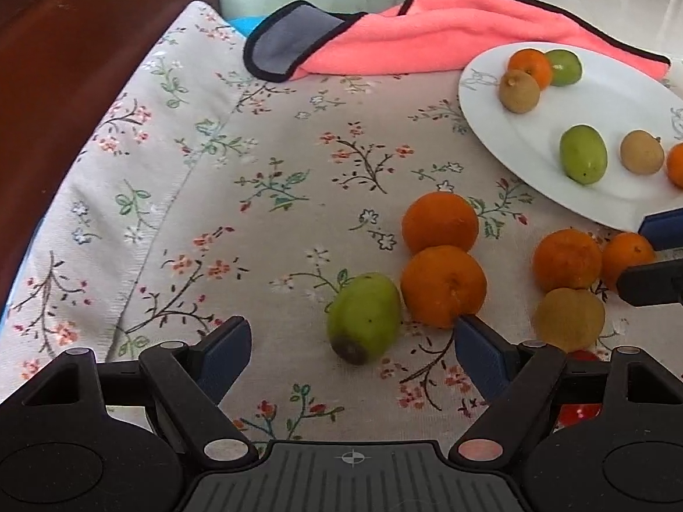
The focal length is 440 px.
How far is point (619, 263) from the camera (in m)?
0.17
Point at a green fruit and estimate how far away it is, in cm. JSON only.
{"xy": [364, 317], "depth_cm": 15.3}
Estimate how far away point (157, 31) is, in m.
0.28
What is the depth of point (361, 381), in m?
0.16
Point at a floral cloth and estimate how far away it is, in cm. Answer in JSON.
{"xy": [261, 189], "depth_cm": 22.8}
